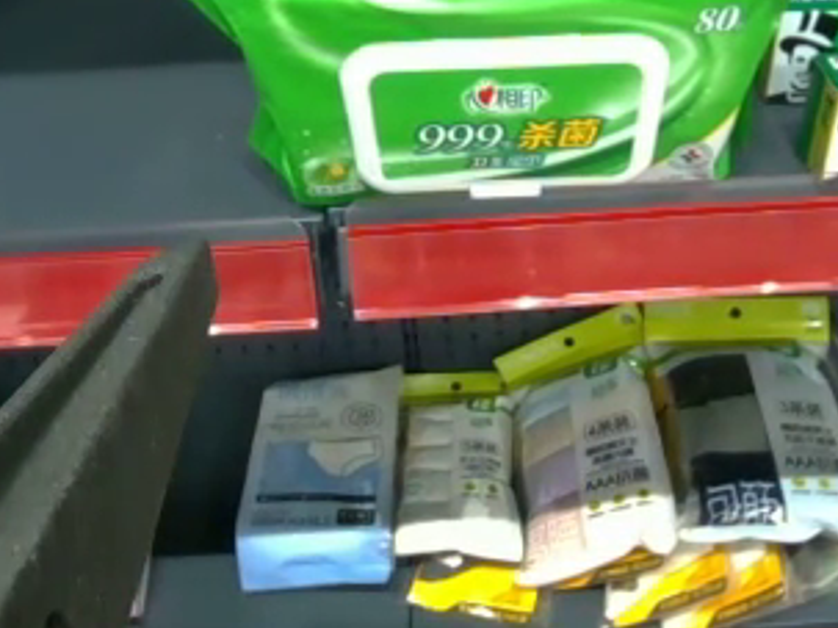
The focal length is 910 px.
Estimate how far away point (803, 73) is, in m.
0.404
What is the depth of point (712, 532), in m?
0.631
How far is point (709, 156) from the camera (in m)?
0.361
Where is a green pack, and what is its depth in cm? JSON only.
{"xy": [507, 51], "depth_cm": 31.2}
